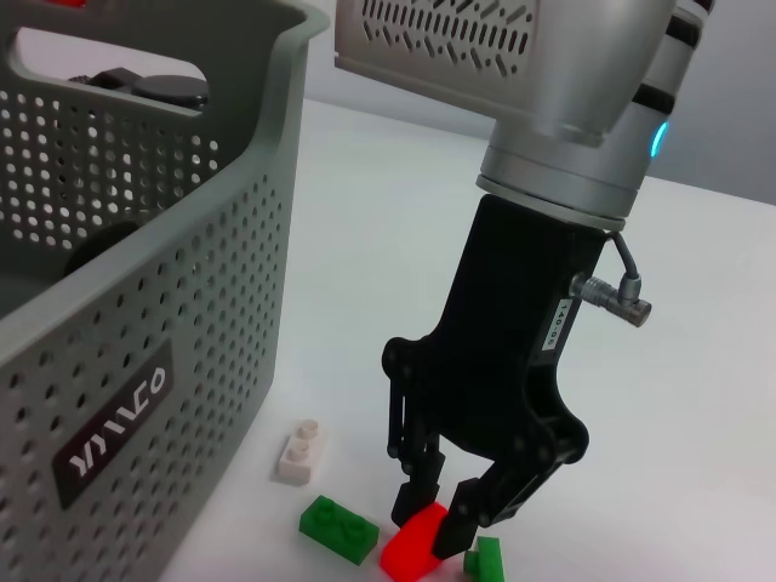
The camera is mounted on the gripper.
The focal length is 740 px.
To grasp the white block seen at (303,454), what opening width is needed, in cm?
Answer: 1.7 cm
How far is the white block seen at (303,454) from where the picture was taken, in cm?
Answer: 34.6 cm
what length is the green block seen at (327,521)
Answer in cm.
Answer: 3.2 cm
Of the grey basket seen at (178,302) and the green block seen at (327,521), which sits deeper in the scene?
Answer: The green block
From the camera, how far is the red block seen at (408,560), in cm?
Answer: 29.7 cm
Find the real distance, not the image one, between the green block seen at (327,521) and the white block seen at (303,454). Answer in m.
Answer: 0.039 m
